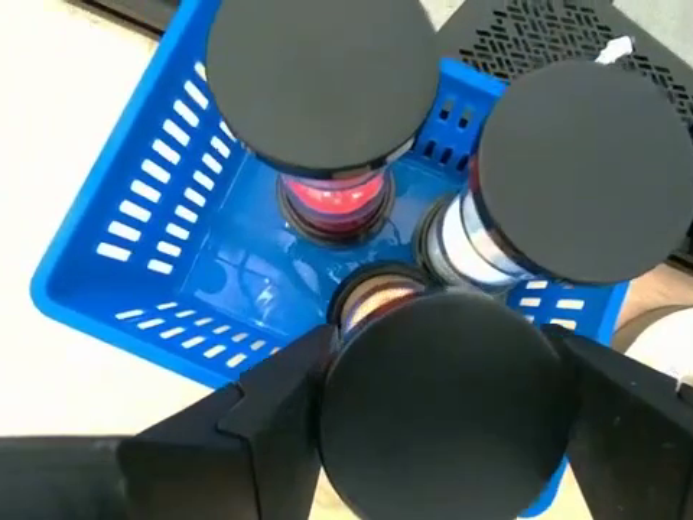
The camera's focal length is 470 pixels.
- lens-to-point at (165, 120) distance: 5.7 inches
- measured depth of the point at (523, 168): 3.5 inches
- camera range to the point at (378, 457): 3.3 inches
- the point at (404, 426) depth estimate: 3.3 inches
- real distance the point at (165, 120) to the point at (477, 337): 4.5 inches
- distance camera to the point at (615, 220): 3.4 inches
